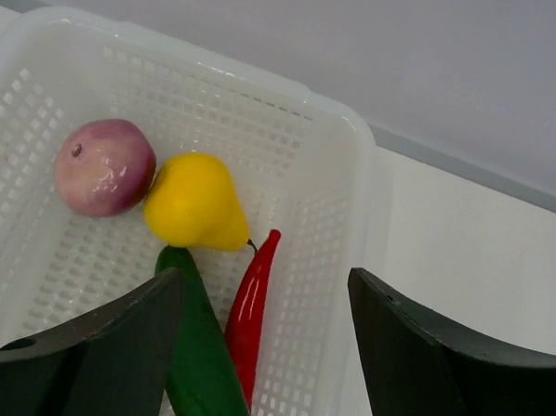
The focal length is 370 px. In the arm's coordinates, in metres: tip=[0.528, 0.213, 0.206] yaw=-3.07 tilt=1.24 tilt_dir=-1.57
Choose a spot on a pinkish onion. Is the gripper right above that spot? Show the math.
Pinkish onion: pixel (105, 162)
Going straight down, the gripper lands at: (222, 320)
Gap right in the picture ≈ -0.095 m
Gap up in the picture ≈ 0.099 m
Picture right, in the arm's axes = (cos(yaw), sin(yaw)) = (cos(-3.07), sin(-3.07)) = (-0.997, -0.072)
Picture up, in the arm's axes = (-sin(yaw), cos(yaw)) = (0.072, -0.997)
Move = gap right × picture right + gap up × picture up = -0.095 × (-0.997, -0.072) + 0.099 × (0.072, -0.997) = (0.102, -0.092) m
Target = tip + move = (0.528, 0.213) + (0.102, -0.092) = (0.630, 0.121) m
Length of the move = √(0.102² + (-0.092)²) = 0.137 m
Lined up (within 0.02 m)? 0.137 ≥ 0.02, so no
